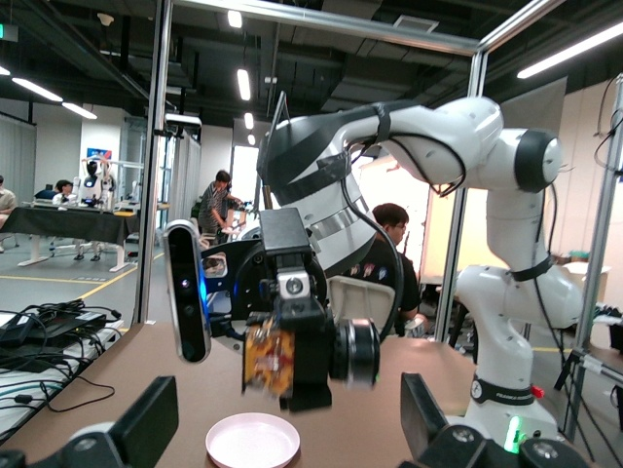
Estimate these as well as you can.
Left or right of the claw is the snack packet at <270, 356>? Answer: Left.
If we only count the gripper's forward direction, how far is the snack packet at <270, 356> from the fingertips? Give it in millimetres. Answer: ~80mm.
